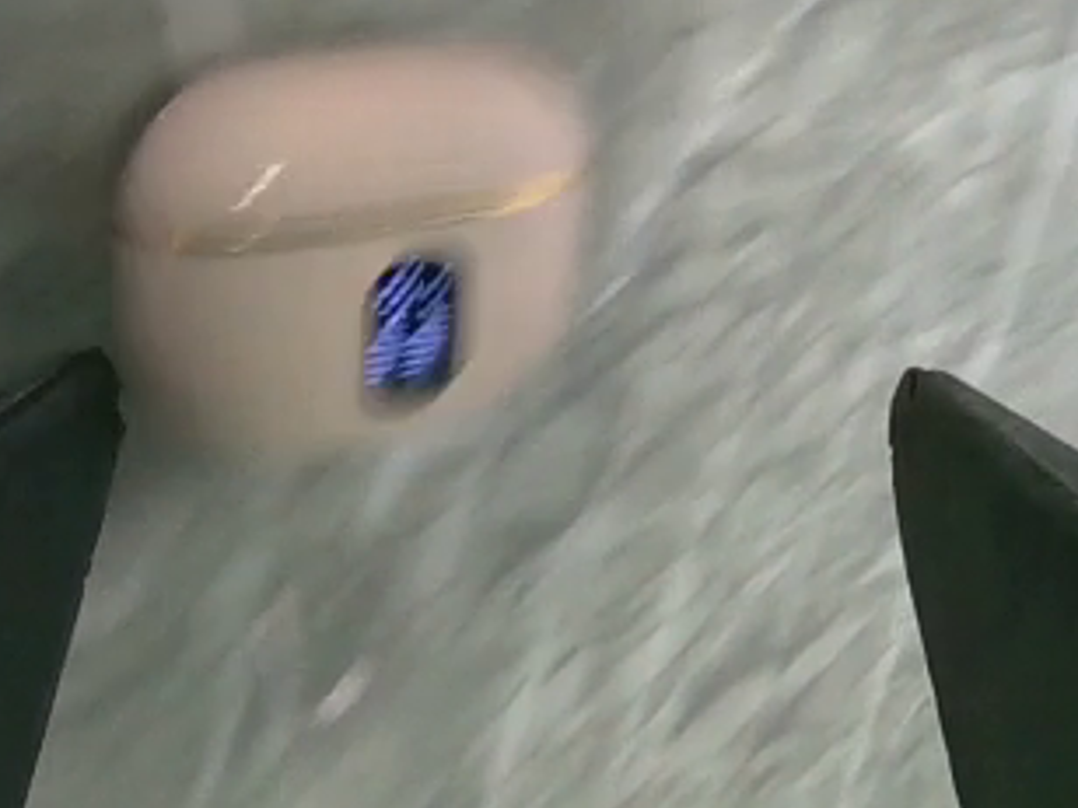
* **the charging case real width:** 2 in
